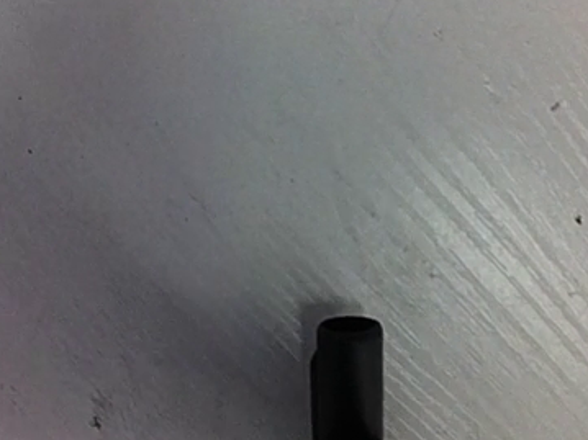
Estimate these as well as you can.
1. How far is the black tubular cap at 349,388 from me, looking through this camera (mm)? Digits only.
89
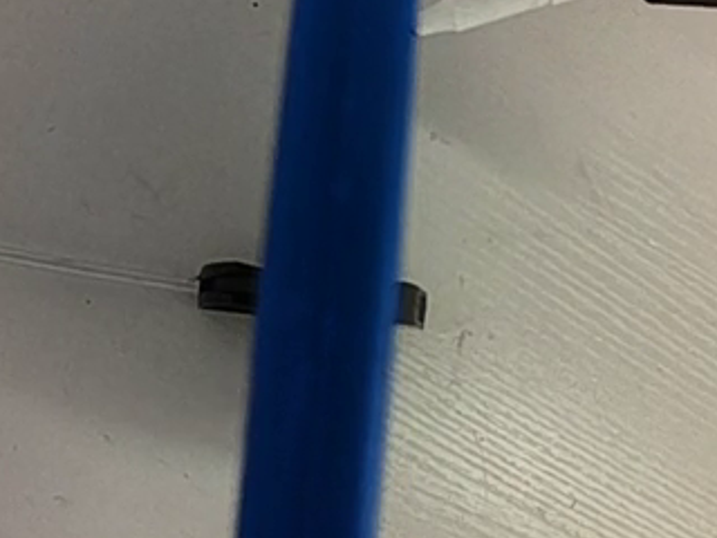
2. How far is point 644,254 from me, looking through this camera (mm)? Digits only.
282
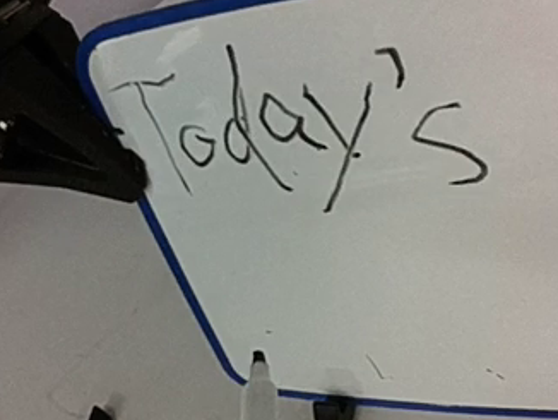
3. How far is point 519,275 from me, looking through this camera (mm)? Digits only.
214
